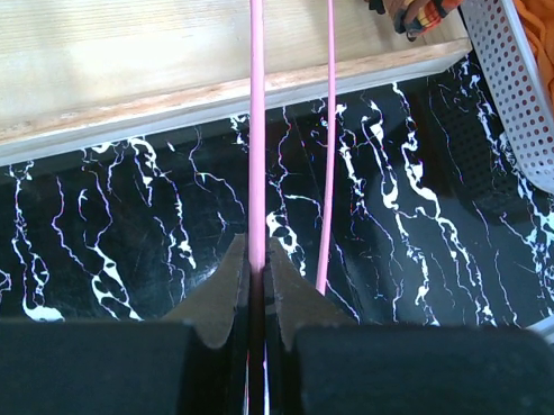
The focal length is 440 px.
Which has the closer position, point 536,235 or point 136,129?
point 136,129

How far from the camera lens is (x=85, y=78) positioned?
1.296 ft

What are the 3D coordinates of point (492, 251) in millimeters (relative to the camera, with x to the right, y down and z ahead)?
(239, 48, 492)

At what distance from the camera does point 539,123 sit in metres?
0.449

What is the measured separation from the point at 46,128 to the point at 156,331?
353mm

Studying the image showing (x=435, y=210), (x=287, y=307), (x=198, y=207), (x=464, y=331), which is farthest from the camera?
(x=435, y=210)

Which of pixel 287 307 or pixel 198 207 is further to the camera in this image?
pixel 198 207

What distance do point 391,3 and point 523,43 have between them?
0.505ft

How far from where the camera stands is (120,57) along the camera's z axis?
0.407 metres

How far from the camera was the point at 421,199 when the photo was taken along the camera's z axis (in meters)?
0.479

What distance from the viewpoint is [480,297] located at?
0.477 m

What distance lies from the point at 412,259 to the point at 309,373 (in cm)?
45.1

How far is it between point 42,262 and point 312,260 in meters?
0.242

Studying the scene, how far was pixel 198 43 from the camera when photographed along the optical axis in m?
0.432

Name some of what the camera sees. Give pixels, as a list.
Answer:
- hanger (256, 141)

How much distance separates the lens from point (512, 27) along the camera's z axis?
0.446 metres

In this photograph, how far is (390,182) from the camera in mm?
471

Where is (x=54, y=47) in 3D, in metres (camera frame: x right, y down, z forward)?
(-0.206, -0.148, 0.392)
